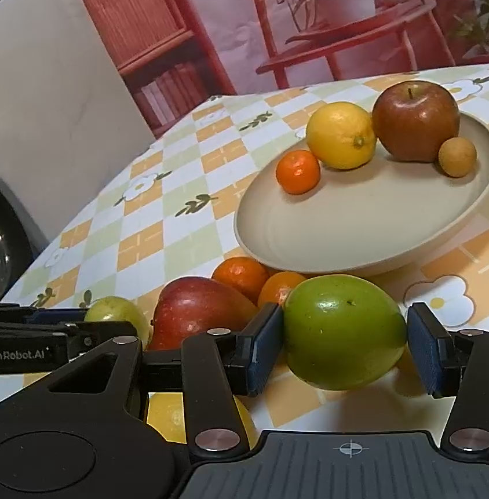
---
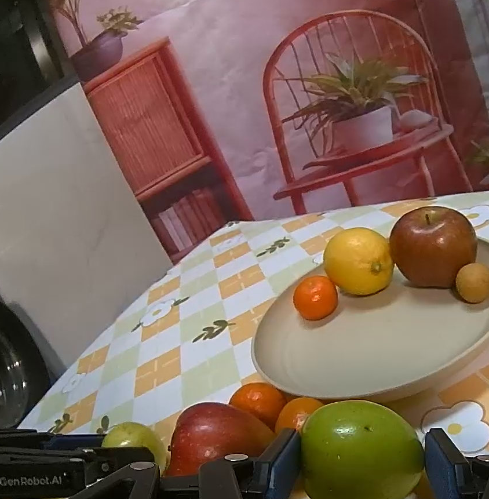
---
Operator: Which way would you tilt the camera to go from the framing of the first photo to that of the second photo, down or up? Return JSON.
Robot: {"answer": "up"}
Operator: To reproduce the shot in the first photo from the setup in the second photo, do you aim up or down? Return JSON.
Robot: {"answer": "down"}
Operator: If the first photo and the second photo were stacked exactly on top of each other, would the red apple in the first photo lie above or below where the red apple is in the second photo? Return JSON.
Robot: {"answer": "above"}
